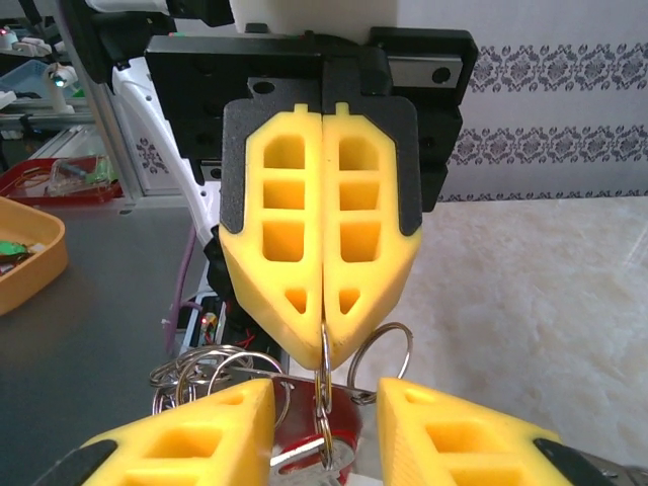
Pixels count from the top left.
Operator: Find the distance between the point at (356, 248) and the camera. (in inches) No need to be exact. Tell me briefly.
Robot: Roughly 4 inches.
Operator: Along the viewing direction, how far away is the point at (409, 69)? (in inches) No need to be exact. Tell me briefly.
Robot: Somewhere near 5 inches.
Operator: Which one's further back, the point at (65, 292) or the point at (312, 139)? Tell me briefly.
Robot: The point at (65, 292) is the more distant one.
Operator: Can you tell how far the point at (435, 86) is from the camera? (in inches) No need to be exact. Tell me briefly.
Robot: It's roughly 5 inches from the lens.
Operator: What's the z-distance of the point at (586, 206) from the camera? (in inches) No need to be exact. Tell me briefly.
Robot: Looks like 27 inches.
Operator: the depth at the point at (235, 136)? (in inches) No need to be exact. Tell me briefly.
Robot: Depth: 4 inches.
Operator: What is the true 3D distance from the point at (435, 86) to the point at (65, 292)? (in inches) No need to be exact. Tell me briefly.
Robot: It's about 23 inches.
